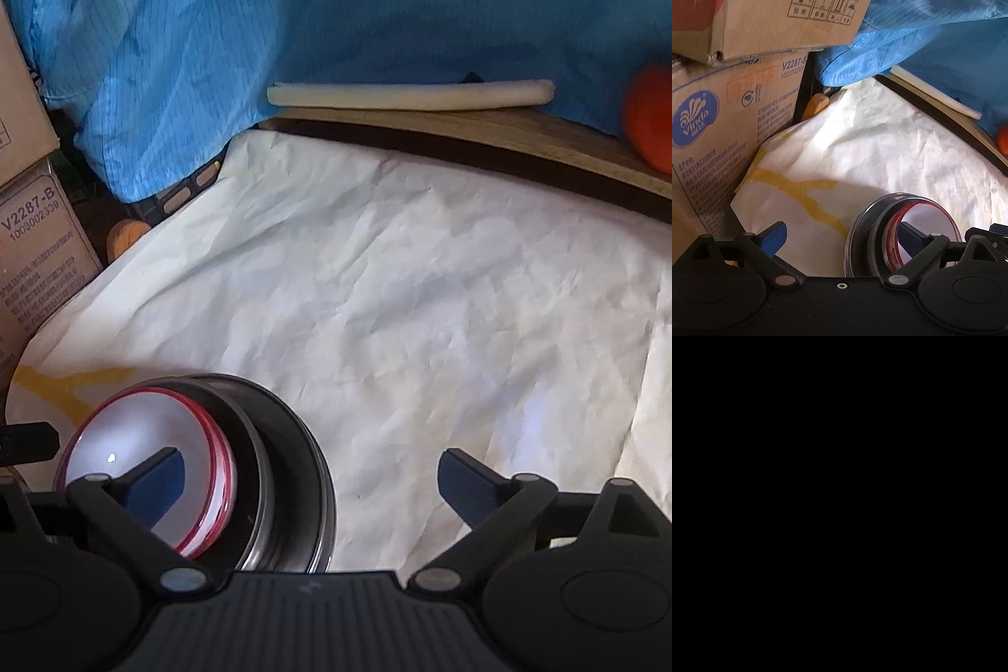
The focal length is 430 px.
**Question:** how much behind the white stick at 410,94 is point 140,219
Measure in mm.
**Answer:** 70

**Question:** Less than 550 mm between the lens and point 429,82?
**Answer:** Yes.

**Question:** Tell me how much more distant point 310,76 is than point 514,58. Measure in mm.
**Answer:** 64

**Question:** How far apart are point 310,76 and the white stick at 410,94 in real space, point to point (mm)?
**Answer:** 103

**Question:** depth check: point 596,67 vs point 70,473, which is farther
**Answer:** point 596,67

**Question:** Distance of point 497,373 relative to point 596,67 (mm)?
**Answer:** 235

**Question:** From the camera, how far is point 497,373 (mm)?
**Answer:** 234

